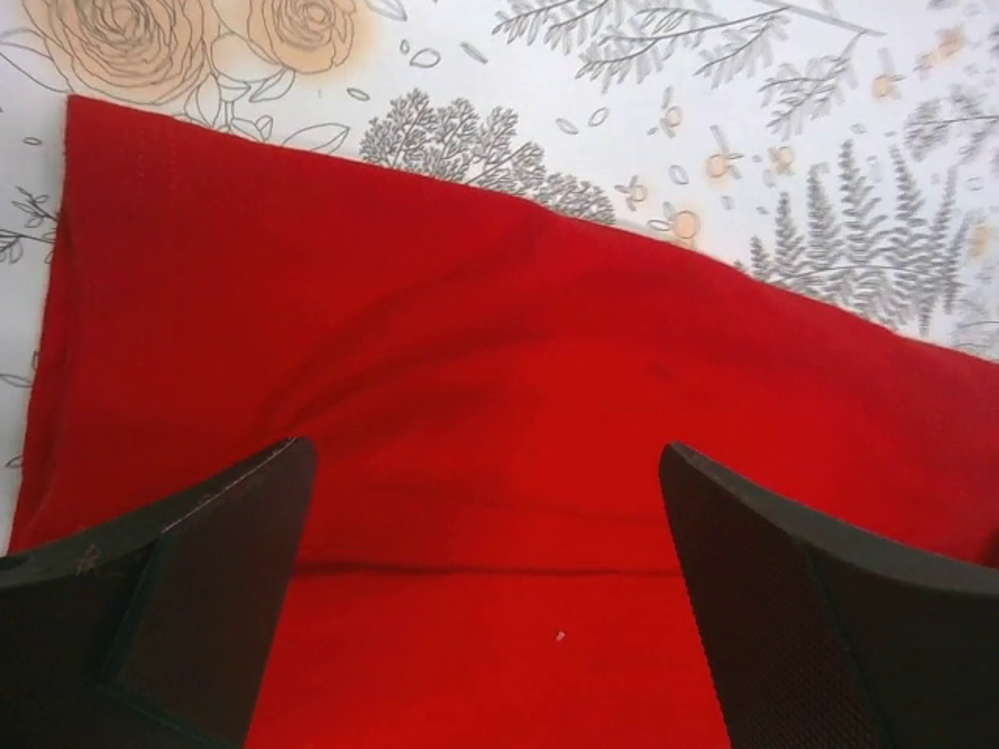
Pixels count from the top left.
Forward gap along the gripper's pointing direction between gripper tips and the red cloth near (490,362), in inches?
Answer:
2 in
